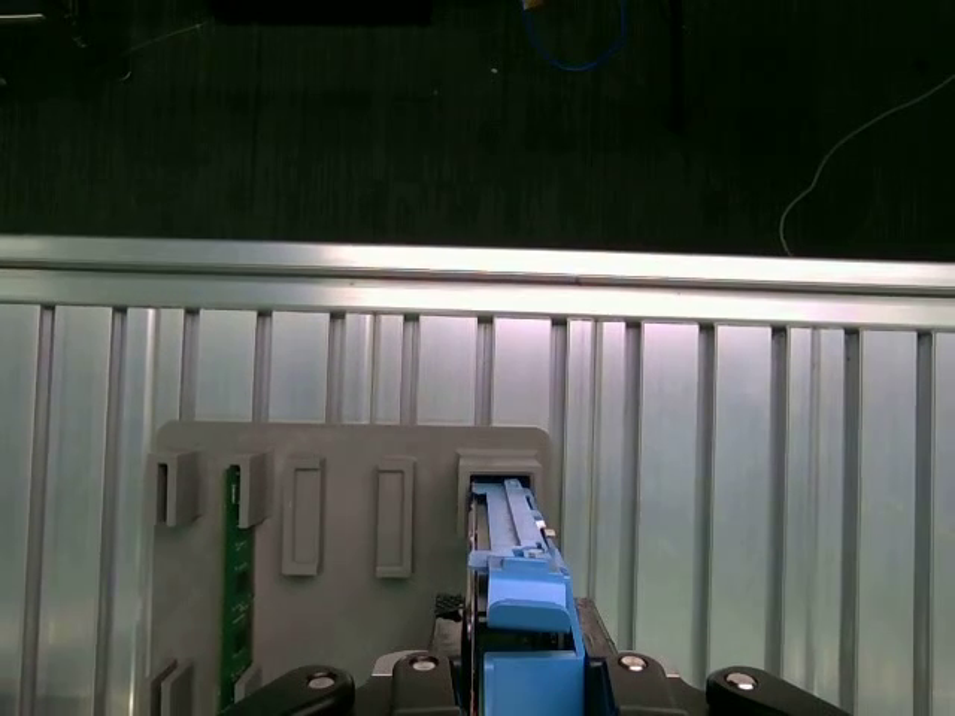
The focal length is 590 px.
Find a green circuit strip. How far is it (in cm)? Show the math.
Location: (240, 540)
Endpoints: (235, 687), (240, 484)
Size in the image = √((240 - 235)² + (687 - 484)²) = 203 px
Real size ≈ 9.9 cm
Distance = focal length × real size / size in the image = 590 × 9.9 / 203 = 28.8 cm
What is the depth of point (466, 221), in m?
1.092
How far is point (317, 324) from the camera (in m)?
0.315
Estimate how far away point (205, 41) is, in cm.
111.2
